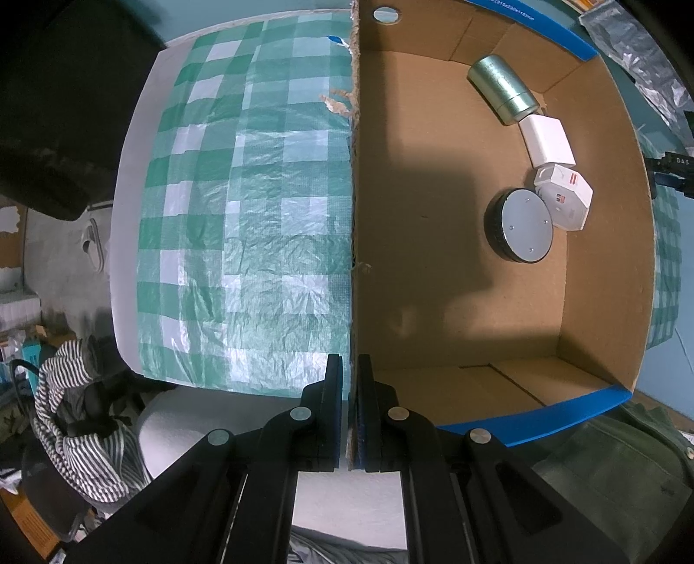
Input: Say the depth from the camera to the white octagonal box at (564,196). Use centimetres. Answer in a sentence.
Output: I'd estimate 15.1 cm.
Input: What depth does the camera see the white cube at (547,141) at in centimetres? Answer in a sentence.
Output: The white cube at (547,141) sits about 16.0 cm away.
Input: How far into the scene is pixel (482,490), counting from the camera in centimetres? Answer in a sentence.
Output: It's 4.7 cm away.
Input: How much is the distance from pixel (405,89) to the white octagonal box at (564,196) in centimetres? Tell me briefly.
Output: ~16.4 cm
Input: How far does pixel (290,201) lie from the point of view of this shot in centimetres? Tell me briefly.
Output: Estimated at 19.4 cm.
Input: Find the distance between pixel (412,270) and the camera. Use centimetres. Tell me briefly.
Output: 19.9 cm or so.
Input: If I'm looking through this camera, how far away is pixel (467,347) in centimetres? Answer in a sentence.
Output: I'd estimate 20.6 cm.
